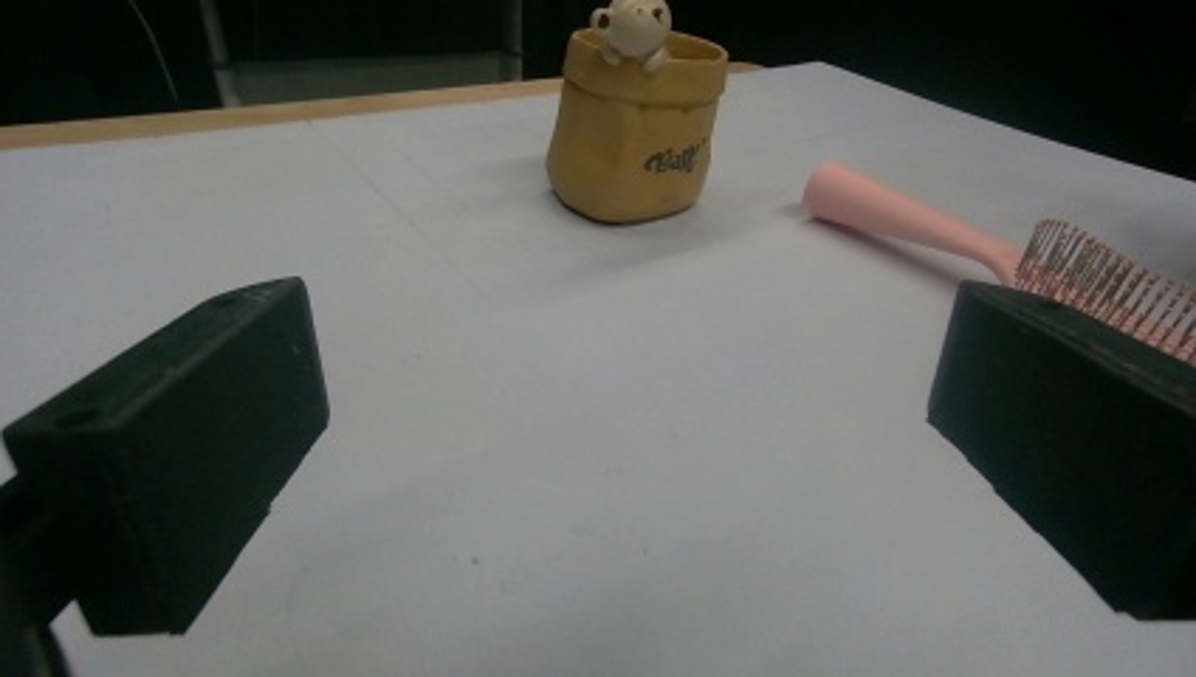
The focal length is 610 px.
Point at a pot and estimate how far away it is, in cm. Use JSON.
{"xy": [636, 128], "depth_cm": 27.5}
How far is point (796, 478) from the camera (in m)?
0.18
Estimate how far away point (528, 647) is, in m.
0.14
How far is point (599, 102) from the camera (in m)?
0.28
